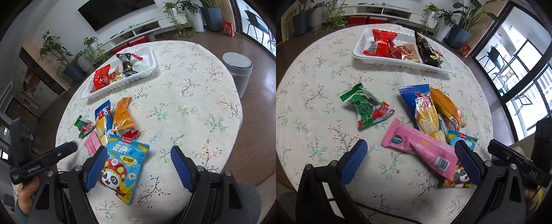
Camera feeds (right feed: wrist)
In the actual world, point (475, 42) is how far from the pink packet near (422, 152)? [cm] 274.7 cm
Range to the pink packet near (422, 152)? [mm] 139 mm
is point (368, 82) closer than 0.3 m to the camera yes
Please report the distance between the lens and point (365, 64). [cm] 21.9 cm
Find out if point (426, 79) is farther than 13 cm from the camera yes
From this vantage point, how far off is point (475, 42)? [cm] 175.5 cm
